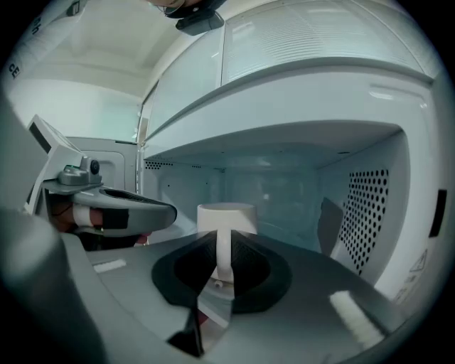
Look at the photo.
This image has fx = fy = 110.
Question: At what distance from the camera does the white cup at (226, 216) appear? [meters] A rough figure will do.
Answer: 0.11

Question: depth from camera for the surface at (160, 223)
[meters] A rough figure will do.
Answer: 0.09

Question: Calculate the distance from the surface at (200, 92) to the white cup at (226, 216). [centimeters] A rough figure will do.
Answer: 75

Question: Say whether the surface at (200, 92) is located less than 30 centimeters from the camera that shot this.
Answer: No

